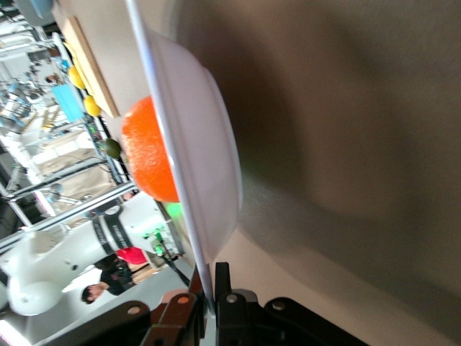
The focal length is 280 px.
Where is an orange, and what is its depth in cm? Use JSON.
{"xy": [141, 136], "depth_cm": 15.6}
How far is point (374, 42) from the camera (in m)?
0.093
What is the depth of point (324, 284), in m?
0.193
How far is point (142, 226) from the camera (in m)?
0.764
